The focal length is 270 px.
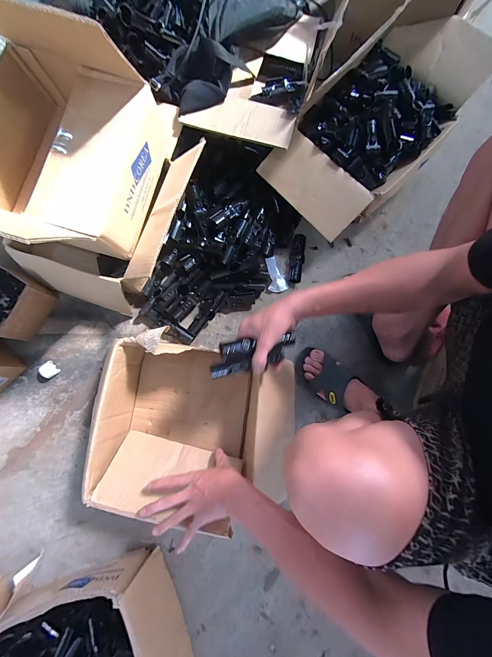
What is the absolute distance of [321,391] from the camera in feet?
2.106

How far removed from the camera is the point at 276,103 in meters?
0.652

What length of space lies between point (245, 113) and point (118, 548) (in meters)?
1.029

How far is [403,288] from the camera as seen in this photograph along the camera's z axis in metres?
0.375

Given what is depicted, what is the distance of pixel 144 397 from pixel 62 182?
1.550ft

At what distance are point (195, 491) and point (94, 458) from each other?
8.28 inches

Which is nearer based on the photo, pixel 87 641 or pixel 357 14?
pixel 87 641

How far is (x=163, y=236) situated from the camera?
493 millimetres

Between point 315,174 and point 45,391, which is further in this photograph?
point 45,391

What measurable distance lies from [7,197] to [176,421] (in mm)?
605

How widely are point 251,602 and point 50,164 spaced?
3.149 ft

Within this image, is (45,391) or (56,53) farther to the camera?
(45,391)

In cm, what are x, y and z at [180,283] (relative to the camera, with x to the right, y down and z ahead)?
(-16.0, -11.7, 67.2)

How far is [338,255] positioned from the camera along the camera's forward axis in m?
0.710

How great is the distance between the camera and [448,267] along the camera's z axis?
13.52 inches

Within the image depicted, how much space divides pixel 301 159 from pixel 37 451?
3.035ft

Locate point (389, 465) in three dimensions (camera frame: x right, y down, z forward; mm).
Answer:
(124, 116, 228)

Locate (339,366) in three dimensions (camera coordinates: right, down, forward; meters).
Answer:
(0.227, 0.088, 0.633)

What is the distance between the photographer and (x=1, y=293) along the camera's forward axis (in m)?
0.715

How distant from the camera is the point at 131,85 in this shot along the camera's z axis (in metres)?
0.471

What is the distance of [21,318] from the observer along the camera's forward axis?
640mm
